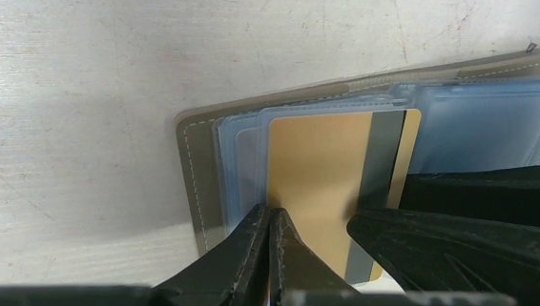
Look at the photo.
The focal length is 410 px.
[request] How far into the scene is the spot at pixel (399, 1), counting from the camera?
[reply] 13.0 cm
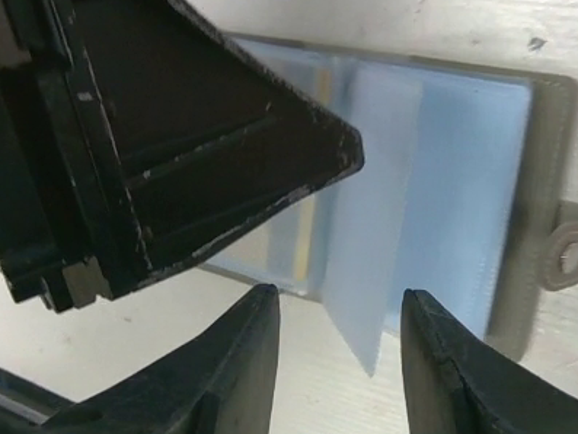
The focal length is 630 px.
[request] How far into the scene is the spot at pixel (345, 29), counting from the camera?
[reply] 23.5 cm
